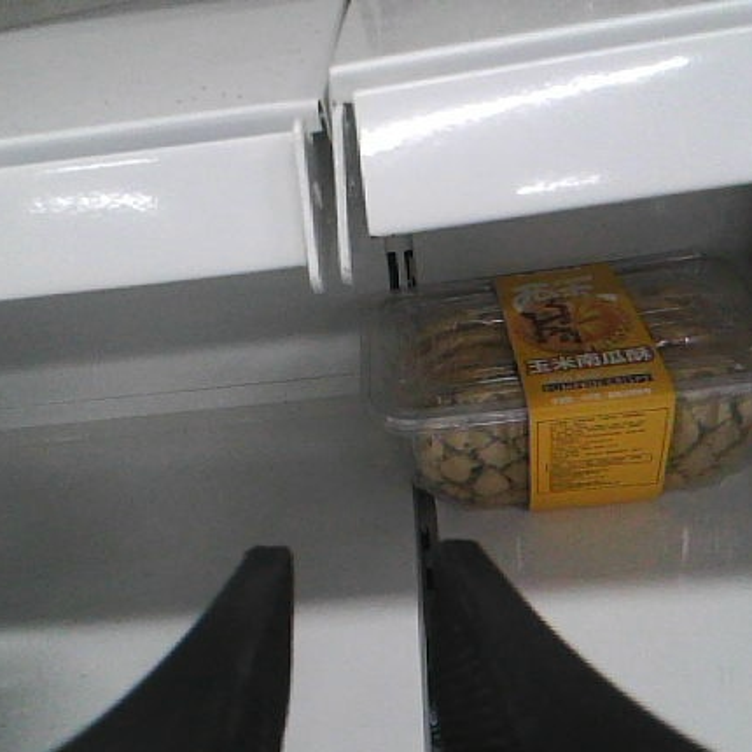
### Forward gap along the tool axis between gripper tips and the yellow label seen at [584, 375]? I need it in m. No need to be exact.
approx. 0.33m

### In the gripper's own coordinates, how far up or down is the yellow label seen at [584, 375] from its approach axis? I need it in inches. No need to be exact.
3in down

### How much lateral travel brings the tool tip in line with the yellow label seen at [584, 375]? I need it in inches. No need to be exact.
5in to the right

